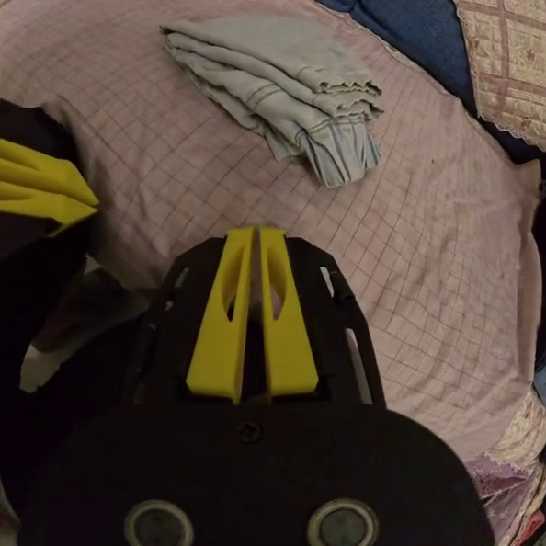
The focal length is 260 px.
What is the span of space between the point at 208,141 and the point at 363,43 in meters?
0.418

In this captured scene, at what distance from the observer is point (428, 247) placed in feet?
0.857

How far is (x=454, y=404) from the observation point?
0.802 ft

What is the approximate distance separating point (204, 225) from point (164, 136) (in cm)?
9.3

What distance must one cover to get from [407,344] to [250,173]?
22.4cm

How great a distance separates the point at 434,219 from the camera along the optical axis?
0.905ft

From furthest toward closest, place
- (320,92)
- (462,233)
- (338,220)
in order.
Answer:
(462,233) → (338,220) → (320,92)

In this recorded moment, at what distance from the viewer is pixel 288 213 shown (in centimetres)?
21.4

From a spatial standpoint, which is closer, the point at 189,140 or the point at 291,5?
the point at 189,140

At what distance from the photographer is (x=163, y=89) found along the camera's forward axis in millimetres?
201

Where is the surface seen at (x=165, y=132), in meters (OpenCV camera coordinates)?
(-0.097, -0.123, 0.196)

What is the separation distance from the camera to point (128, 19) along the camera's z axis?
8.17 inches

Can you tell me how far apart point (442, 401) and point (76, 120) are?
0.481m

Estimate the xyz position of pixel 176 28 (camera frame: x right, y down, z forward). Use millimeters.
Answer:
(-106, -260, 184)

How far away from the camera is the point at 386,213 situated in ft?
0.822

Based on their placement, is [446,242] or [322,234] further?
[446,242]

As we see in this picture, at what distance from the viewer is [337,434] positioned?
5.0 cm

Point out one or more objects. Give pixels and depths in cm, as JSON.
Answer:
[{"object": "light blue jeans", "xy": [280, 89], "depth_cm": 18.1}]
